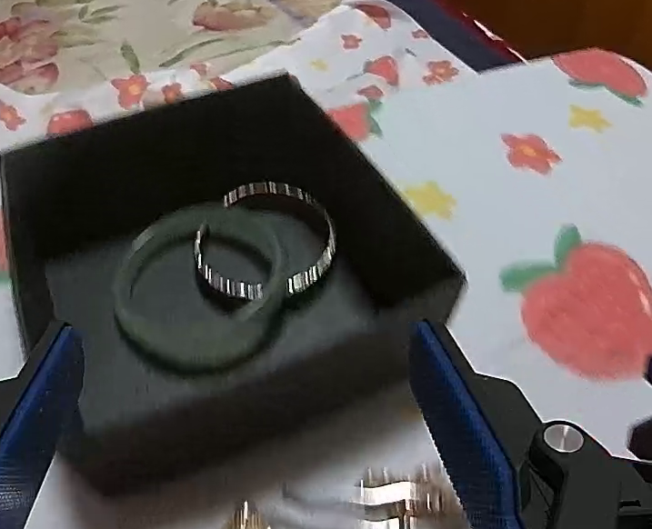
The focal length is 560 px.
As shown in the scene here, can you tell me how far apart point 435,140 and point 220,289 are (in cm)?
15.4

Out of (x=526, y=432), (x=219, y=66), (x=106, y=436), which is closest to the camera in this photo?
(x=526, y=432)

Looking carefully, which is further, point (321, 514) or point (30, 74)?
point (30, 74)

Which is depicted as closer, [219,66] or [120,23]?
[219,66]

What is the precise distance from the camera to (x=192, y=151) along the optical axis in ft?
0.757

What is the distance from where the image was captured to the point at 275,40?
0.904m

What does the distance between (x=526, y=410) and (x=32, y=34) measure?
3.601 ft

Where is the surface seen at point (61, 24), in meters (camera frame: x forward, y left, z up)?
(0.922, 0.507, 0.457)

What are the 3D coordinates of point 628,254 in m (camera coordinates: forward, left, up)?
(0.255, -0.154, 0.000)

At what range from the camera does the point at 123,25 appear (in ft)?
3.070

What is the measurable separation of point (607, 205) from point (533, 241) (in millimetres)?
60

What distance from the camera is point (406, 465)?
187 millimetres

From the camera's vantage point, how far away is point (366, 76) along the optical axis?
728 millimetres

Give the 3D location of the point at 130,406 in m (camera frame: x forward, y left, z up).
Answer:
(0.189, 0.069, -0.053)

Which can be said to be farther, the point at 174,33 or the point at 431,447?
the point at 174,33

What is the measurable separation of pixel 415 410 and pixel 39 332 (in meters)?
0.133

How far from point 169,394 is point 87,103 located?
634mm

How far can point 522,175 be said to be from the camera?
0.285m

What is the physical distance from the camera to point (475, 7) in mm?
1567

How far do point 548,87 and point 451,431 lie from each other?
0.313m

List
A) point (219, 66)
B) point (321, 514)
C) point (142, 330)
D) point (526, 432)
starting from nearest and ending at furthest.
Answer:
point (526, 432) < point (321, 514) < point (142, 330) < point (219, 66)

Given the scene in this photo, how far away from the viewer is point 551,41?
4.486 feet

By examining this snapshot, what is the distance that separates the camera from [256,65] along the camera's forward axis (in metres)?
0.781
